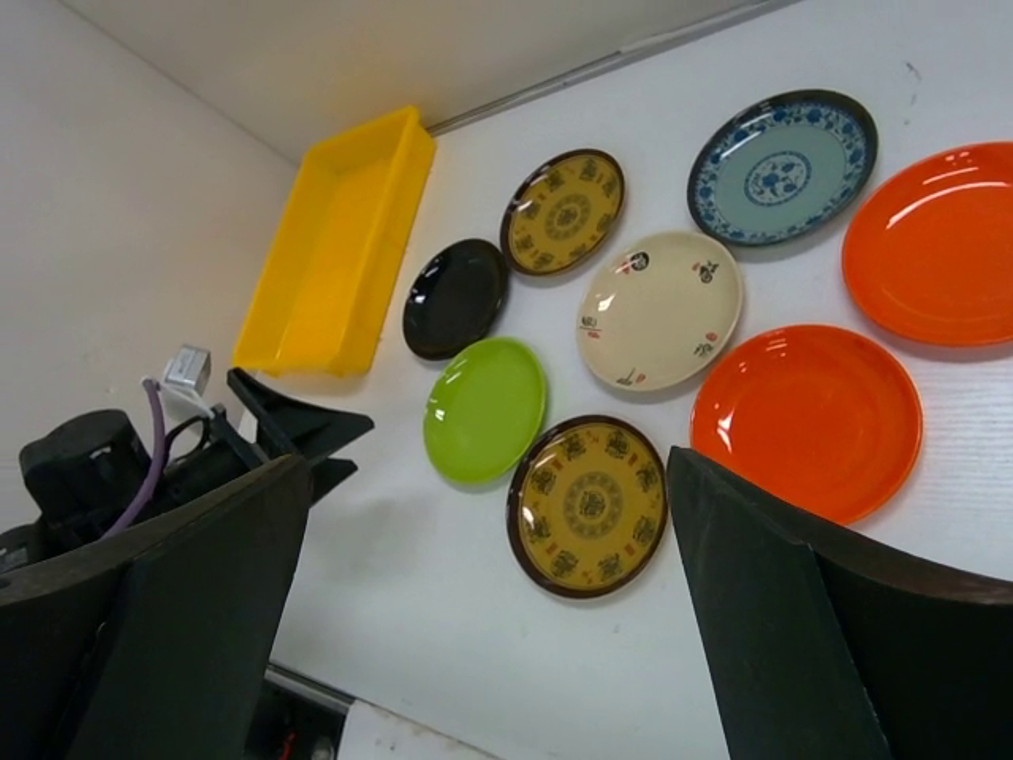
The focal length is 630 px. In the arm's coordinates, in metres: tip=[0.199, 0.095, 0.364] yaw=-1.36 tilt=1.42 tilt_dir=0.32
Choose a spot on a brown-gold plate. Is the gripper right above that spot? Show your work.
Brown-gold plate: at (586, 502)
Spot straight below the gripper: (819, 625)
Gap right in the picture ~ -0.158 m
Gap up in the picture ~ 0.112 m
Picture right, in the arm's axes = (cos(yaw), sin(yaw)) = (cos(-1.36), sin(-1.36)) = (0.209, -0.978)
Picture up, in the arm's axes = (-sin(yaw), cos(yaw)) = (0.978, 0.209)
Move = gap right * picture right + gap up * picture up = -0.158 * (0.209, -0.978) + 0.112 * (0.978, 0.209) = (0.077, 0.178) m
Goal = tip + move = (0.199, 0.095) + (0.077, 0.178) = (0.276, 0.273) m
Distance to move = sqrt(0.077**2 + 0.178**2) = 0.194 m
Lined up (within 0.02 m)? 0.194 >= 0.02, so no
